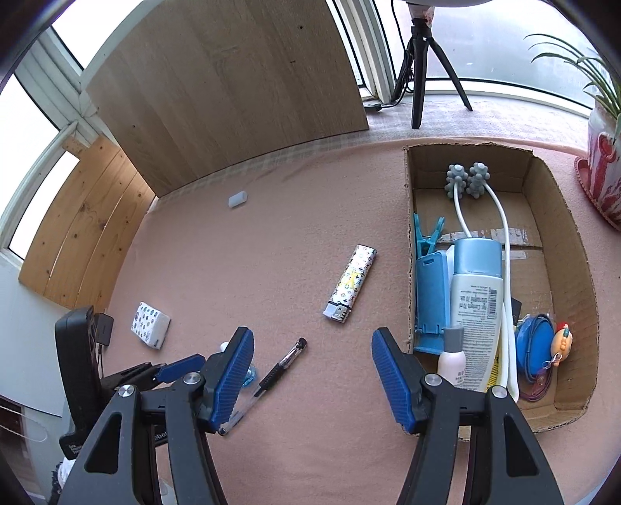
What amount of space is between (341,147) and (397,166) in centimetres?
10.7

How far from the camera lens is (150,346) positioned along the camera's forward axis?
28.0 cm

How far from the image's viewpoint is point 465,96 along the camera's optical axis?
276mm

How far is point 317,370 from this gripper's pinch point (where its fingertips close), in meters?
0.102

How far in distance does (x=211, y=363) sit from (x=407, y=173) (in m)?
0.209

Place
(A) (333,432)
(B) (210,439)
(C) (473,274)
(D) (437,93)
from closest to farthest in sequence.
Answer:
(C) (473,274) < (A) (333,432) < (B) (210,439) < (D) (437,93)

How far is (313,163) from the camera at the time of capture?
0.346 metres

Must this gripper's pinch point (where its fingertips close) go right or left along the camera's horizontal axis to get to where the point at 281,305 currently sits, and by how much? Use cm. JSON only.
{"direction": "left", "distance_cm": 3.4}

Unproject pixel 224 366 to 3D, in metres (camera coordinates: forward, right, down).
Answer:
(0.083, -0.033, 0.037)

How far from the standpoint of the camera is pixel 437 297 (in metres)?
0.161

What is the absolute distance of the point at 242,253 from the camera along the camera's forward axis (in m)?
0.313

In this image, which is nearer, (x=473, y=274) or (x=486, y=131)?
(x=473, y=274)

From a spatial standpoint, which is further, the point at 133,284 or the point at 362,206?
the point at 133,284

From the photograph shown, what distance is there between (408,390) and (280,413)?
0.180 metres

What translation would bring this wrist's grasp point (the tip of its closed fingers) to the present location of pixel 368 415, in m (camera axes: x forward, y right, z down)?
(0.047, 0.048, 0.091)

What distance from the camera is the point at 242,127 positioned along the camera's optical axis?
1.222 ft

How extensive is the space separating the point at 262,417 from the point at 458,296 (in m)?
0.212

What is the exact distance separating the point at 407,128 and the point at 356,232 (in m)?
0.225

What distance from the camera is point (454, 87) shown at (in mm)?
321

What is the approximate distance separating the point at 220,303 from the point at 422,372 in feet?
0.869

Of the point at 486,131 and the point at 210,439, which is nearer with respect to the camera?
the point at 210,439

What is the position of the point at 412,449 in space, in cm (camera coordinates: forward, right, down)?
(14.8, 8.6, 15.4)

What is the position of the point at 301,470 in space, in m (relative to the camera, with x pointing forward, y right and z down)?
(0.168, -0.010, 0.191)

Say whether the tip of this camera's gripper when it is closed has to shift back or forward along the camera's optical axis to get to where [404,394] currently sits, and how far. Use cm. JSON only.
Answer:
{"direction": "back", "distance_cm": 6.1}

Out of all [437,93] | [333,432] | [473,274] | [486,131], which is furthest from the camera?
[437,93]

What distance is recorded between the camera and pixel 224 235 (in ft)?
1.130

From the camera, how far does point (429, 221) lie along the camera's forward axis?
230 mm
